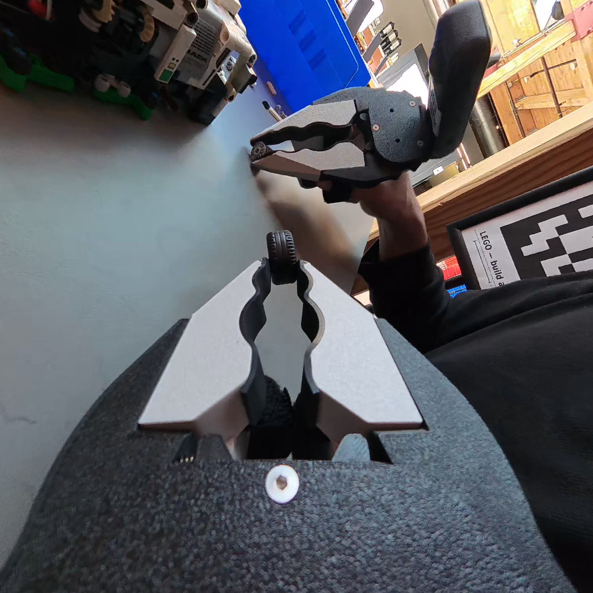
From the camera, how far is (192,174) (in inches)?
7.32

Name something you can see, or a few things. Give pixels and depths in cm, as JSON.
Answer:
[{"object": "small black rubber tyre", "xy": [280, 250], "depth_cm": 14.1}]

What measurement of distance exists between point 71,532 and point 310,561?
4.1cm

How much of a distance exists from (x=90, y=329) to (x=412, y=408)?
0.119 m

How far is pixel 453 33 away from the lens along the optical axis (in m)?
0.172

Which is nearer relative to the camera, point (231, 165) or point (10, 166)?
point (10, 166)

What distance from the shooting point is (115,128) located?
0.490 feet

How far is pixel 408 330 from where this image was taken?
38.1 centimetres

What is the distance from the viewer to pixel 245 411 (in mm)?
70

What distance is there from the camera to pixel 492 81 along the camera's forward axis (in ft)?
12.933

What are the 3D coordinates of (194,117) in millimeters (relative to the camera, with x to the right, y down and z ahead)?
(-78, -137, 204)

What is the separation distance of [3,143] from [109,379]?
0.341 feet

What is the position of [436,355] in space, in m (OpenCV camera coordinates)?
(0.157, 0.066, 0.315)

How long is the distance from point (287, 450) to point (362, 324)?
4.24 inches

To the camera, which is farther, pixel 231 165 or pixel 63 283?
pixel 231 165

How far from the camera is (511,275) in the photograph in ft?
1.859

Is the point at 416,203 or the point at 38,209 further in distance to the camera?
the point at 416,203

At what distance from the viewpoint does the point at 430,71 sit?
0.209 m
